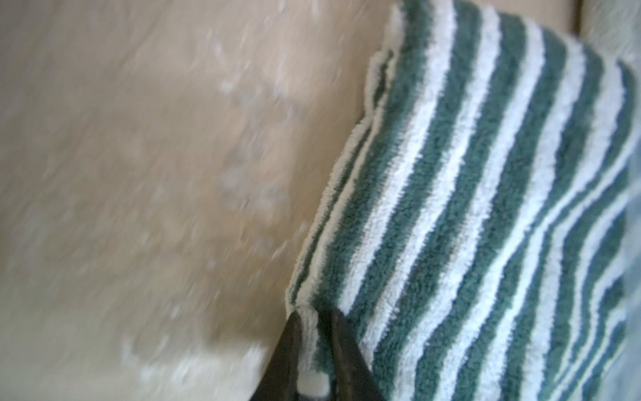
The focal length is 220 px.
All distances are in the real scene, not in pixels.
Can you measure pixel (204, 378) to pixel (326, 285)?
Answer:
about 0.066 meters
Tell me the distance from the camera to pixel (81, 344).
Answer:
about 0.088 meters
Is pixel (204, 378) in excess of 0.07 meters from the lens? True or false?
Answer:
true
Tell me how far into the scene pixel (132, 364) sits, measured from the camera.
Answer:
about 0.092 meters
Compute the depth of pixel (326, 285) in camera coordinates.
Answer:
about 0.094 meters
Tell me how far it is between pixel (81, 344) and pixel (132, 364).
Answer:
about 0.020 meters
Distance between pixel (163, 190) and pixel (120, 218) please
Answer:
about 0.019 meters
